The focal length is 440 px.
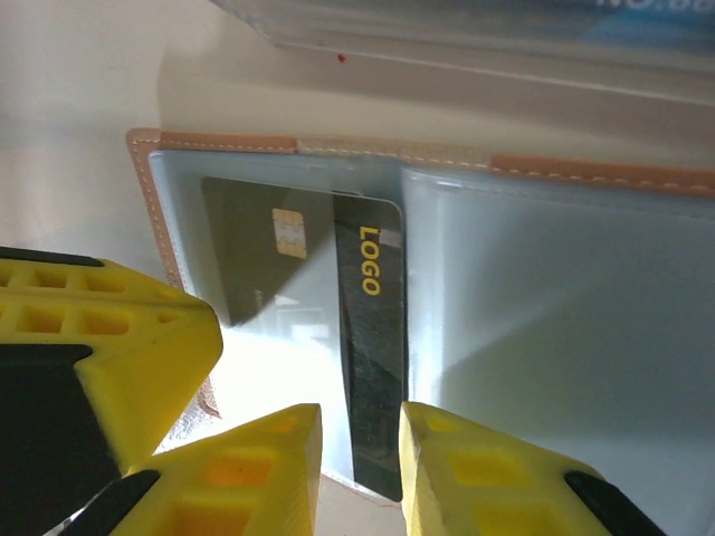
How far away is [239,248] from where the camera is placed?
116 millimetres

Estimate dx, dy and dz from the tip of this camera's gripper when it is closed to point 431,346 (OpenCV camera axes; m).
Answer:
(0.016, -0.016, 0.003)

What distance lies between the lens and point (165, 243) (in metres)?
0.143

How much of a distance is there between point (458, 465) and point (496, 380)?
2.7 cm

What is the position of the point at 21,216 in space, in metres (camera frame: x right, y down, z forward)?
(-0.154, -0.024, 0.201)

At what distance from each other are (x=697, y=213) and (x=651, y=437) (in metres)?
0.042

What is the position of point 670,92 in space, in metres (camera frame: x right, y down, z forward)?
(0.044, -0.024, 0.060)

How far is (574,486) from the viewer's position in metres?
0.059

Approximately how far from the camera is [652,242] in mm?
68

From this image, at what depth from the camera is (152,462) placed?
0.217 feet

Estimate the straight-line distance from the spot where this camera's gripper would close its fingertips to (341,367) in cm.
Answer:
2.1

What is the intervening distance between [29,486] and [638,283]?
122mm

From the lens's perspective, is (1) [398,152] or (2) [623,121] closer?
(2) [623,121]

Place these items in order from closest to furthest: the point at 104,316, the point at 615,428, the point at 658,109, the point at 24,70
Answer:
the point at 658,109, the point at 615,428, the point at 104,316, the point at 24,70

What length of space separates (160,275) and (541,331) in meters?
0.128

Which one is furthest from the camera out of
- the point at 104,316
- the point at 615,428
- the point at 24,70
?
the point at 24,70

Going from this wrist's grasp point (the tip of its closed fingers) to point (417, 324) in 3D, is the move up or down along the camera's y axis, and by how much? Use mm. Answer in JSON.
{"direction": "up", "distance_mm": 21}

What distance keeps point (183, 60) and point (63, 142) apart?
7.7 centimetres

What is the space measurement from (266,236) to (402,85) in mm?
49

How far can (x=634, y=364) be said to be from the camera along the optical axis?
7.6cm

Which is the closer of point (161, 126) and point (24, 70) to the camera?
point (161, 126)

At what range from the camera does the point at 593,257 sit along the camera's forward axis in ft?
0.239

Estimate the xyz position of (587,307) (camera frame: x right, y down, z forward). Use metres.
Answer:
(0.040, 0.007, 0.076)

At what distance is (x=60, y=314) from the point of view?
0.099m

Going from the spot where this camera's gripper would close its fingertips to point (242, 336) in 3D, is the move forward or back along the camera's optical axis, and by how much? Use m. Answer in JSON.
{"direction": "forward", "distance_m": 0.036}

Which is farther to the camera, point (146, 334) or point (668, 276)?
point (146, 334)

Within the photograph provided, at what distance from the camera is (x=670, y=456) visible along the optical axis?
0.257 ft
